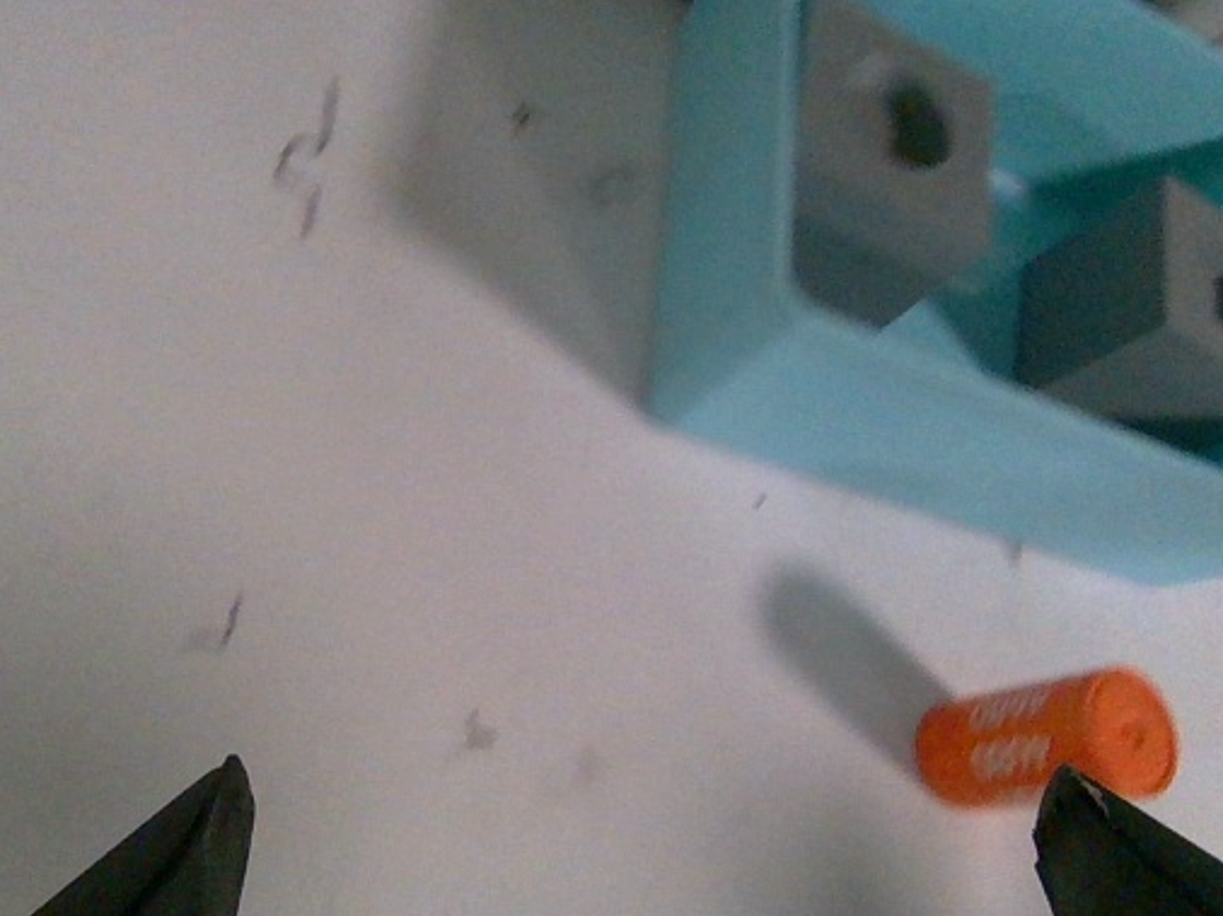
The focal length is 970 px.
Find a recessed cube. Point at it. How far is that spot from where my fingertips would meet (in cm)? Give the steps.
Where the fingertips would meet: at (622, 775), depth ≈ 10.2 cm
Recessed cube: at (890, 112), depth ≈ 38.5 cm
Ahead = object depth - fingertip depth = 38.5 - 10.2 = 28.3 cm
Right of the fingertips ≈ 13.3 cm
Down from the fingertips ≈ -20.6 cm
Total distance = sqrt(ahead^2 + right^2 + down^2) = sqrt(28.3^2 + 13.3^2 + (-20.6)^2) = 37.4 cm
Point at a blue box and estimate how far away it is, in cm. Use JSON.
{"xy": [1074, 117], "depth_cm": 48.8}
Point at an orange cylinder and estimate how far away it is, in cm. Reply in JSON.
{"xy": [987, 750], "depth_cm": 36.3}
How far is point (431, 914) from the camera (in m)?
0.302
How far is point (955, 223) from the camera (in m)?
0.363
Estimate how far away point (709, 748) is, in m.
0.360
